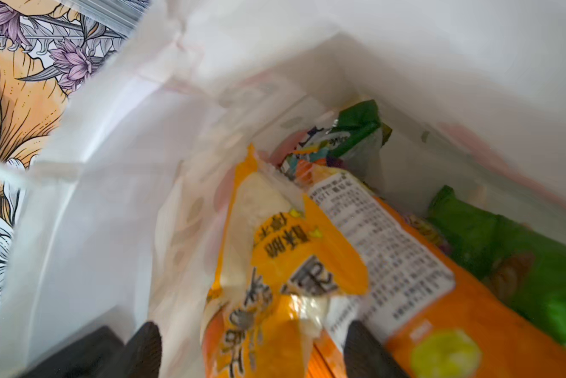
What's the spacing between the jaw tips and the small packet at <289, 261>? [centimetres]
2.9cm
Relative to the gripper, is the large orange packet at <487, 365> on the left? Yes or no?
no
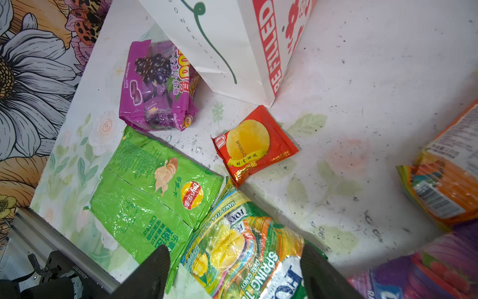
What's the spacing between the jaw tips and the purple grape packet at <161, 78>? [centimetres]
25.3cm
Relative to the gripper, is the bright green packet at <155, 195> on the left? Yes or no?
yes
